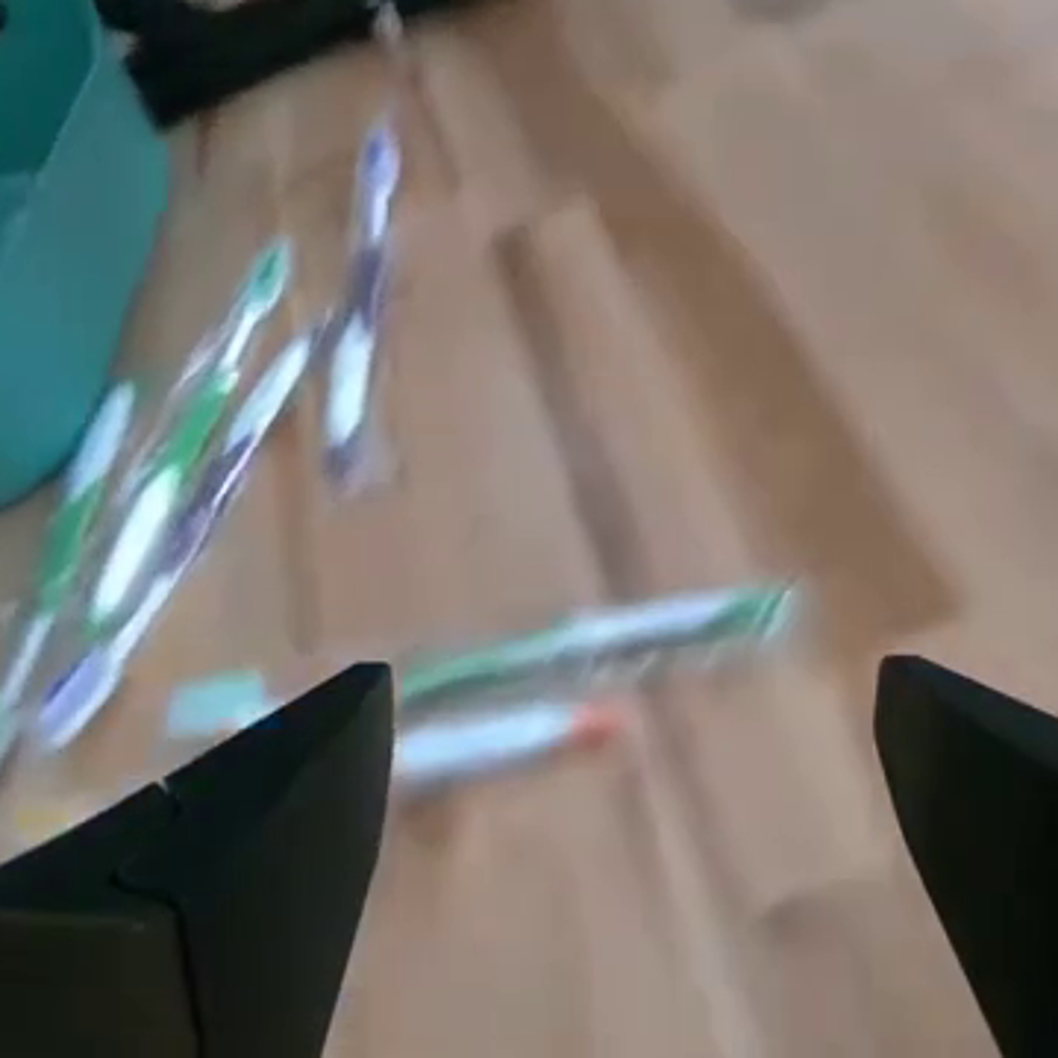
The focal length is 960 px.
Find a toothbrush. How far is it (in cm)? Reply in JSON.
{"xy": [83, 689], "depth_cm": 31.5}
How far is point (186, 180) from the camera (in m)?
0.494
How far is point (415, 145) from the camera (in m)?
0.446
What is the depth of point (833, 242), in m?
0.330
